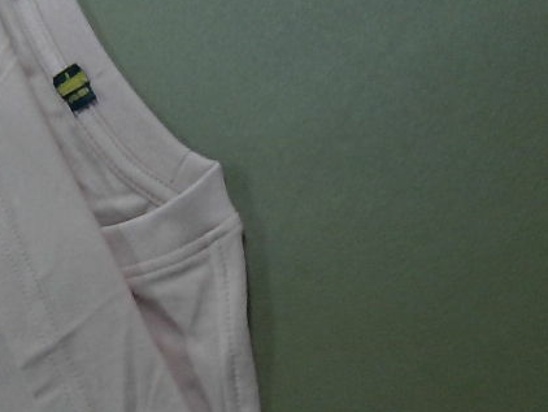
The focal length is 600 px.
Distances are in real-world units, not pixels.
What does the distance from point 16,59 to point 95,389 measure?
0.128 m

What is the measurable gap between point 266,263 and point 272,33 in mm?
81

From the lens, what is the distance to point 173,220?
20.9 centimetres

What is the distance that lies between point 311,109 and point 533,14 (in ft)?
0.252

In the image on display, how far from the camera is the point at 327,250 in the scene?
204 mm

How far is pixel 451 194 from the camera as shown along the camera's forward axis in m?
0.201

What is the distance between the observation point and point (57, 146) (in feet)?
0.714

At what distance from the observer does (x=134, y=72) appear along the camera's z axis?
0.222 meters

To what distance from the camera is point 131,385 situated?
0.202 metres

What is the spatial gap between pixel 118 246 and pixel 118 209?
0.044 feet

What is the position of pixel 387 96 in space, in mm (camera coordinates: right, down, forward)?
(38, -37, 209)

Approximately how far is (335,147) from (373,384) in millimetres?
79

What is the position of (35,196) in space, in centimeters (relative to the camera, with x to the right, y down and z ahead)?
(-8.8, -0.4, 21.5)

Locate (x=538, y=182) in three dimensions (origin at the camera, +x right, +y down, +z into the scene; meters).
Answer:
(0.083, -0.007, 0.199)

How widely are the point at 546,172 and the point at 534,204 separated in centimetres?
1.1

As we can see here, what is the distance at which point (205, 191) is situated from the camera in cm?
20.9

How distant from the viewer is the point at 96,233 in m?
0.210

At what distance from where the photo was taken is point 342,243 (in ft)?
0.667

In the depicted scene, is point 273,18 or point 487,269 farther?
point 273,18
